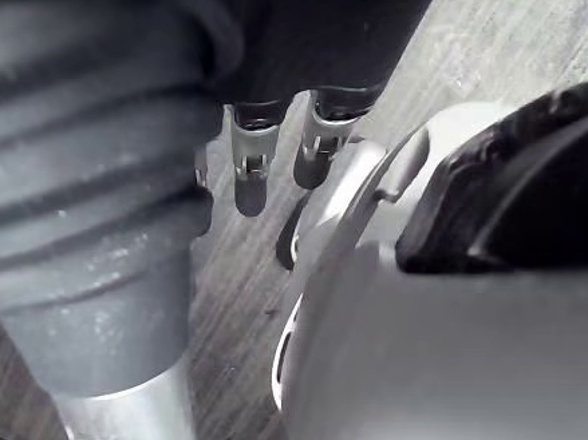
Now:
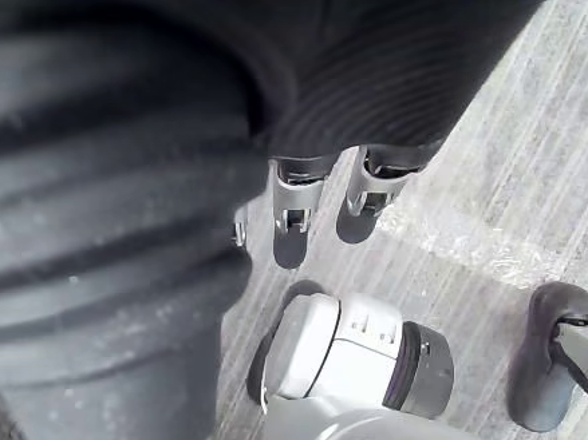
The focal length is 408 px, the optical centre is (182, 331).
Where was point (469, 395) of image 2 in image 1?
hidden
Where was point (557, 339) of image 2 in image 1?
out of view
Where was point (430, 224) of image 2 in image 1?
hidden
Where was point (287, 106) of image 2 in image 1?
on the gripper
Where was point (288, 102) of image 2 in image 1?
on the gripper
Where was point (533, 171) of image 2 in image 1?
out of view
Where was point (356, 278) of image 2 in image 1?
hidden
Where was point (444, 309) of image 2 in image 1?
hidden
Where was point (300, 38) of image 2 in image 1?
on the gripper
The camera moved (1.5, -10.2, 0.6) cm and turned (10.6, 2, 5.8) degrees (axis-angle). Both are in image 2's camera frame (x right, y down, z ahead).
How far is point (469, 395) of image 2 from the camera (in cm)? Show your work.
Same point in image 1: hidden, so can't triangulate
Estimated depth ≈ 55.5 cm
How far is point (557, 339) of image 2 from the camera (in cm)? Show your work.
Same point in image 1: out of view, so can't triangulate
Estimated depth ≈ 49.8 cm
